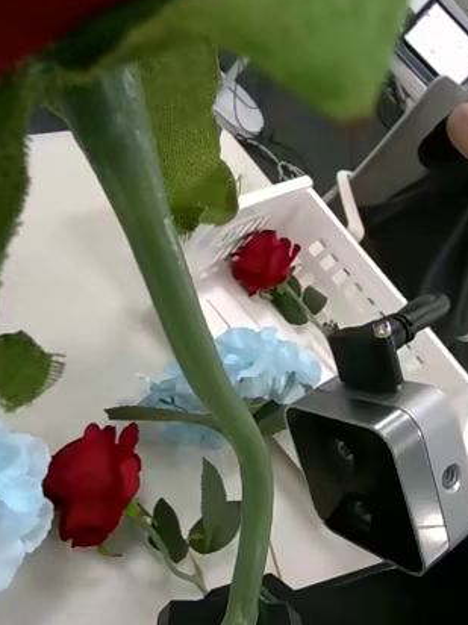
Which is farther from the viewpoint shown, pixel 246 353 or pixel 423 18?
pixel 423 18

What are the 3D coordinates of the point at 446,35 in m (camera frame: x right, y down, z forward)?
(1.224, -1.603, 3.434)

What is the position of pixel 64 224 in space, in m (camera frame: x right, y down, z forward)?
(-0.175, -0.091, 0.615)

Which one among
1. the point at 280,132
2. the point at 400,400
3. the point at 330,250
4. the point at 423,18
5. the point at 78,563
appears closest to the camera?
the point at 400,400

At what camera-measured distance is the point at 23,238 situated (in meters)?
0.568

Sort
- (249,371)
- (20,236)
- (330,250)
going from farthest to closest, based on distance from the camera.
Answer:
(330,250)
(20,236)
(249,371)

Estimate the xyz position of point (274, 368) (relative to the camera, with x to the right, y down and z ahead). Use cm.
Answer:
(3.4, 4.8, 50.2)

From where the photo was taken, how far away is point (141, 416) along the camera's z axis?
45.1 centimetres

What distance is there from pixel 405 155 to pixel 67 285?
1013mm

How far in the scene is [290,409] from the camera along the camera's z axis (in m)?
0.159

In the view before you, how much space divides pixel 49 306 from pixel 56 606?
10.06 inches

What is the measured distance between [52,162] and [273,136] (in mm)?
2361

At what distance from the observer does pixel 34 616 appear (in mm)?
382

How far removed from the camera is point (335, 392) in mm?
155

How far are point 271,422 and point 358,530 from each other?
394mm

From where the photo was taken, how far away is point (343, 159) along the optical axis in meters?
3.306

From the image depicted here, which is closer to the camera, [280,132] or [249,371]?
[249,371]

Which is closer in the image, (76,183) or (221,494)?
(221,494)

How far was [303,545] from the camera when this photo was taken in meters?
0.570

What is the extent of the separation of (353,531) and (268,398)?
1.202 feet

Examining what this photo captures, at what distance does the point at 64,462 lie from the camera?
410mm

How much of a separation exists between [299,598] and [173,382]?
1.034 feet

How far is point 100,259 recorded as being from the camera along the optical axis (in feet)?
2.033
